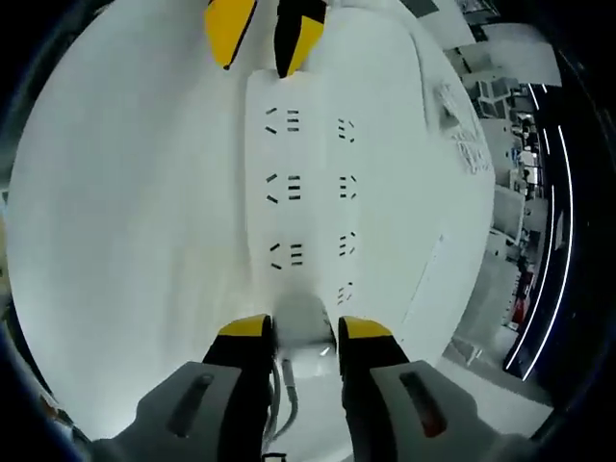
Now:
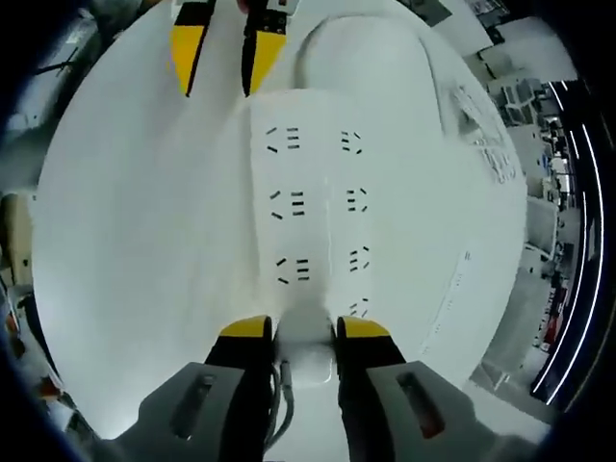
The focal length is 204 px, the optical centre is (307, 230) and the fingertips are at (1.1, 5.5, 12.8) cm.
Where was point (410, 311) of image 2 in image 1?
[390, 292]
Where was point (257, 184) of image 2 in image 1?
[254, 166]
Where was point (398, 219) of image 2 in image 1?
[382, 206]
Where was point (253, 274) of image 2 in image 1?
[245, 259]
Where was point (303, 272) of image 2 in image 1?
[297, 257]
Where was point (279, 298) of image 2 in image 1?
[272, 284]
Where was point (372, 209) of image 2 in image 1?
[360, 196]
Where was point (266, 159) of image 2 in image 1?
[263, 140]
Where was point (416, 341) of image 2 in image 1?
[397, 320]
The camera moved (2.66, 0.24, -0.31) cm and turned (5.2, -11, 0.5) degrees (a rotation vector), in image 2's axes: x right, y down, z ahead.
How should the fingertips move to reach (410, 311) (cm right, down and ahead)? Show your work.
Same point in image 1: (390, 292)
Lens distortion: too large to triangulate
Depth ≈ 21.9 cm
Right of the camera ≈ 13.0 cm
Down from the camera ≈ 10.3 cm
From the fingertips = (right, down, depth) − fingertips = (13.0, 10.3, 21.9) − (1.1, 5.5, 12.8) = (11.9, 4.8, 9.1) cm
Would closing now pinch that exact spot? no
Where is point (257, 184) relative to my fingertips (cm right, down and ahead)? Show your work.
Same point in image 1: (254, 166)
Lens distortion: small
With the camera's turn undone = (254, 166) rotated by (-5.2, 11, -0.5) degrees = (295, 188)
Parallax in x = 295 − 257 = 38 px
Pixels from centre = 295 − 307 = -12 px
Depth = (focal length × move right − pixels from centre × move ahead) / parallax = (204 × 2.66 − (-12) × (-0.31)) / 38 = (542.64 − 3.72) / 38 = 538.92 / 38 = 14.2 cm
Right of the camera ≈ -3.6 cm
Down from the camera ≈ -3.3 cm
From the fingertips = (right, down, depth) − fingertips = (-3.6, -3.3, 14.2) − (1.1, 5.5, 12.8) = (-4.7, -8.8, 1.4) cm
Would closing now pinch that exact spot? no
